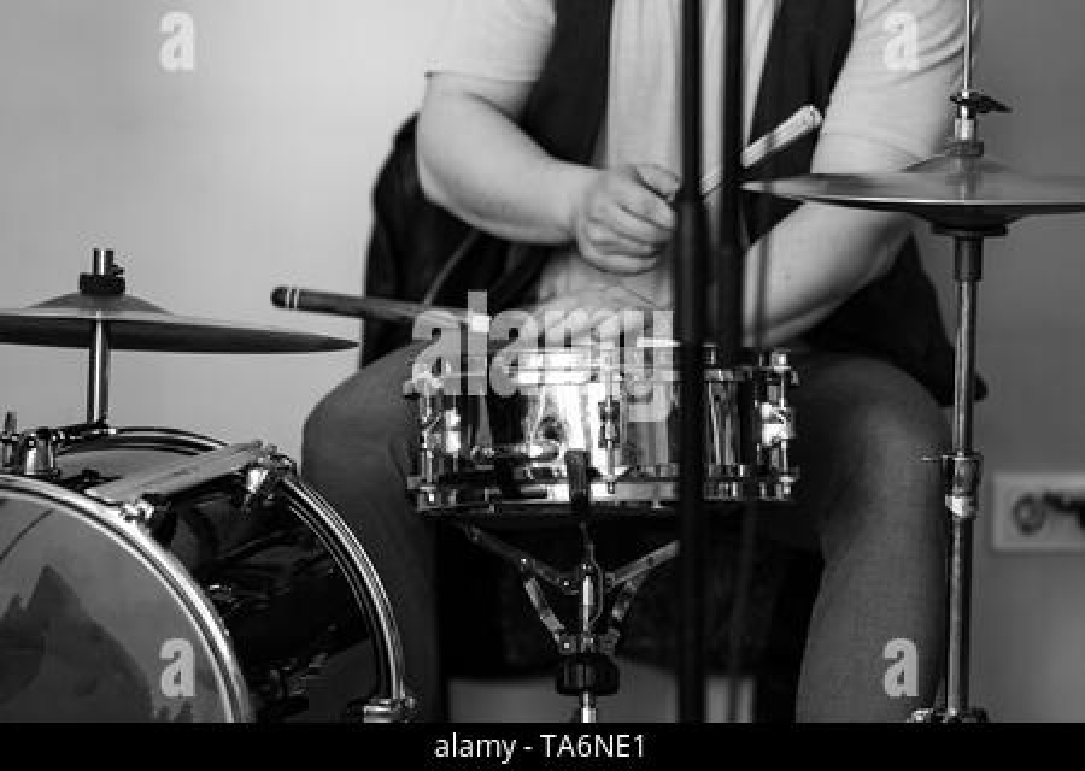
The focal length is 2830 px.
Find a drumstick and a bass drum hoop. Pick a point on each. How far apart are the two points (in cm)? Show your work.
Drumstick: pixel (379, 309), depth ~ 289.3 cm
Bass drum hoop: pixel (336, 548), depth ~ 263.1 cm
Offset across the image ~ 23.0 cm
Depth offset = 289.3 - 263.1 = 26.2 cm
Total distance = sqrt(offset across the image**2 + depth offset**2) = sqrt(23.0**2 + 26.2**2) = 34.9 cm
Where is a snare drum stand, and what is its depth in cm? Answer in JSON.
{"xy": [589, 593], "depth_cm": 271.4}
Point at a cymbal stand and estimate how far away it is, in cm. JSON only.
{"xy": [100, 333], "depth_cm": 282.6}
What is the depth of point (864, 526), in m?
2.780
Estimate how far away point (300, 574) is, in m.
2.598
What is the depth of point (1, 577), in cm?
235.9
